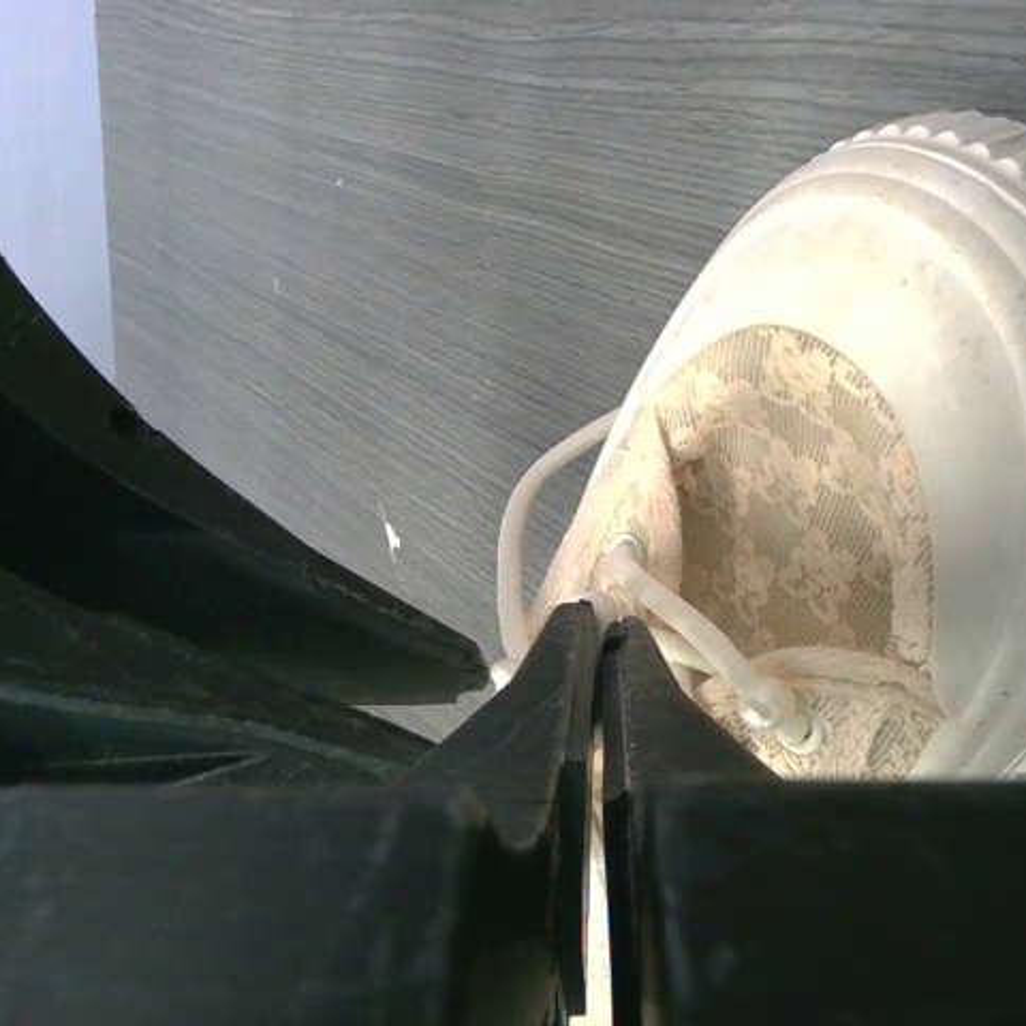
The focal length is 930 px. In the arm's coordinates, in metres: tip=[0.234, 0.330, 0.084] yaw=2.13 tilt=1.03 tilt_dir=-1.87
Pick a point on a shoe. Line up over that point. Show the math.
Shoe: at (892, 514)
Going straight down, the gripper lands at: (757, 594)
Gap right in the image ~ 0.038 m
Gap up in the image ~ 0.022 m
Image right, in the arm's axes = (cos(yaw), sin(yaw)) = (cos(2.13), sin(2.13)) = (-0.531, 0.848)
Image up, in the arm's axes = (-sin(yaw), cos(yaw)) = (-0.848, -0.531)
Move = gap right * image right + gap up * image up = 0.038 * (-0.531, 0.848) + 0.022 * (-0.848, -0.531) = (-0.039, 0.021) m
New position = tip + move = (0.234, 0.330) + (-0.039, 0.021) = (0.195, 0.351) m
Length of the move = sqrt((-0.039)**2 + 0.021**2) = 0.044 m
Lined up before the move (within 0.02 m)? 0.044 >= 0.02, so no
